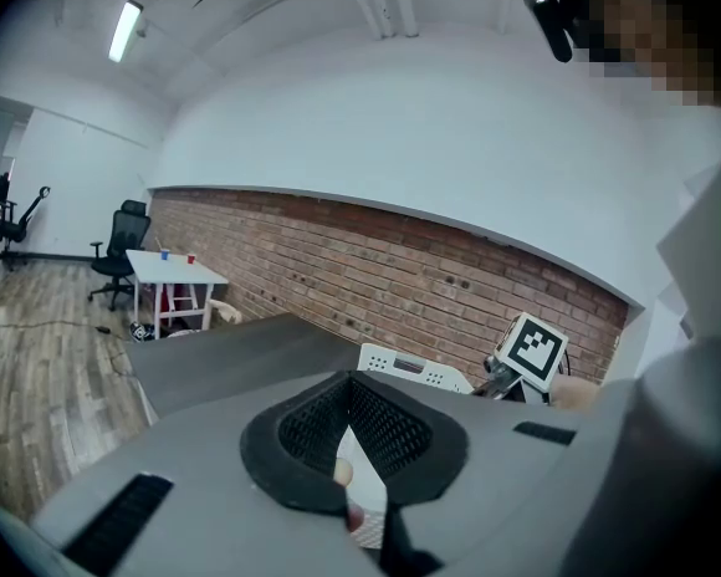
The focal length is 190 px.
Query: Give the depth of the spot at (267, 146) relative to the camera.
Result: Approx. 940 mm
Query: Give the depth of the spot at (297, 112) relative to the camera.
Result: Approx. 871 mm
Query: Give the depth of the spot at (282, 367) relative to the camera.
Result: Approx. 570 mm
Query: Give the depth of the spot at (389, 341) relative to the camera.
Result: Approx. 905 mm
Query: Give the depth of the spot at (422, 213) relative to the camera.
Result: Approx. 739 mm
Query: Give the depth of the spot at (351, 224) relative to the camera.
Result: Approx. 944 mm
